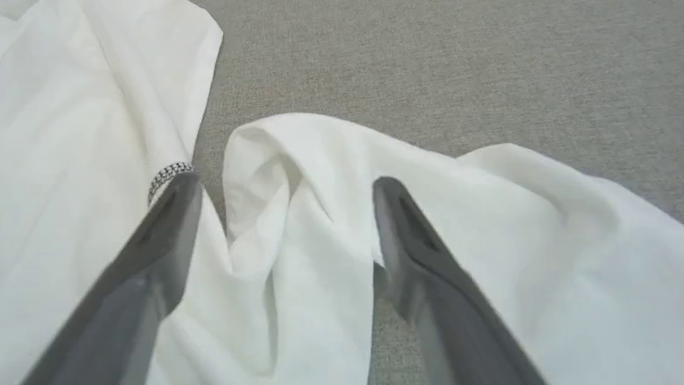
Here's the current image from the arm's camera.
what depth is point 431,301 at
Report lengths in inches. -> Approximately 3.1 inches.
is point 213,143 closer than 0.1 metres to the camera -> No.
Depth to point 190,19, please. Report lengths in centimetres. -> I'd estimate 29.4 centimetres.
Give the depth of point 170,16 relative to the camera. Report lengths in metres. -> Somewhere near 0.298 metres.
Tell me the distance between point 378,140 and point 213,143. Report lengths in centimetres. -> Best guess: 9.5 centimetres.
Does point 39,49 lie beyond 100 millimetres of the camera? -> Yes.
